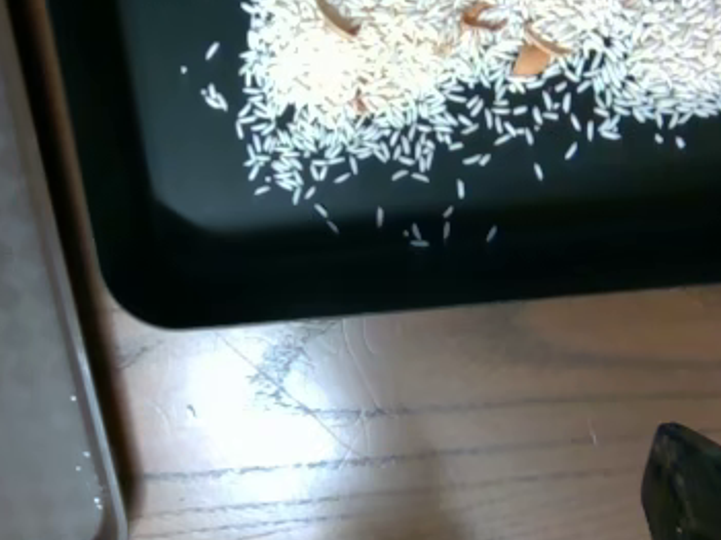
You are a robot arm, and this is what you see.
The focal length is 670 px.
Is the surface at x=504, y=436 or the surface at x=206, y=159 the nearer one?
The surface at x=206, y=159

How much farther off is the surface at x=576, y=220 than the surface at x=682, y=444? Answer in centimeters. Roughly is fine.
16 centimetres

Which object lies further away from the lens, the surface at x=249, y=56 or the surface at x=438, y=454?
The surface at x=438, y=454

